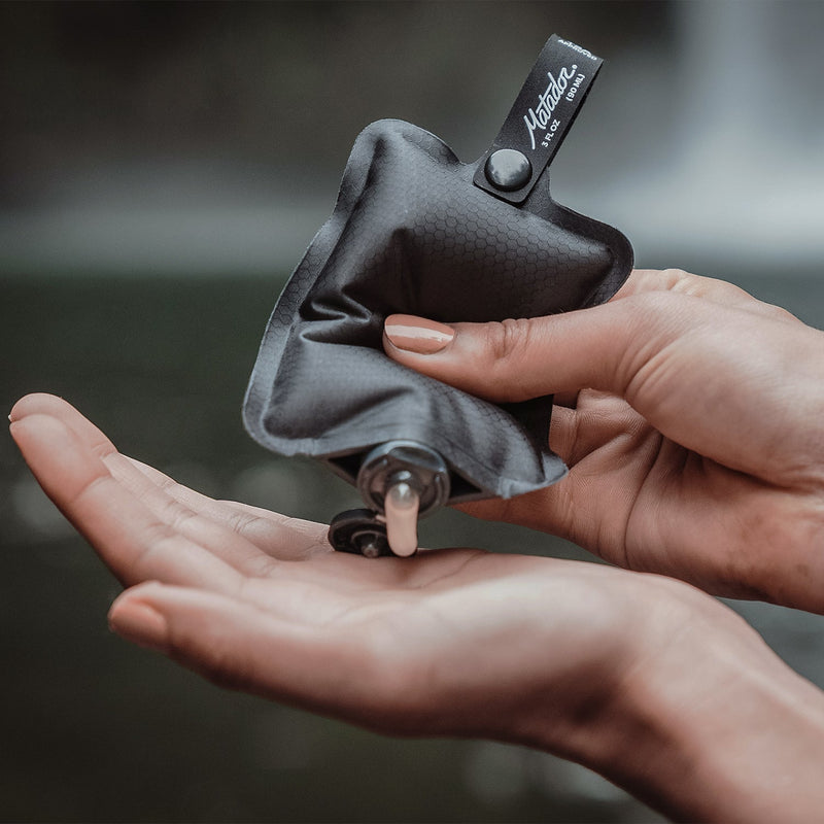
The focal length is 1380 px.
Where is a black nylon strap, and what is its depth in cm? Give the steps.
Pixel: (543, 112)
Edges: (498, 197), (580, 46)
Apparent size = √((580 - 498)² + (197 - 46)²) = 172 px
Real size ≈ 4.0 cm
Depth = focal length × real size / apparent size = 1380 × 4.0 / 172 = 32.1 cm
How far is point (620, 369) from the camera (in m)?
0.31
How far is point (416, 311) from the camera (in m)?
0.32
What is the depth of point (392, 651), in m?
0.25
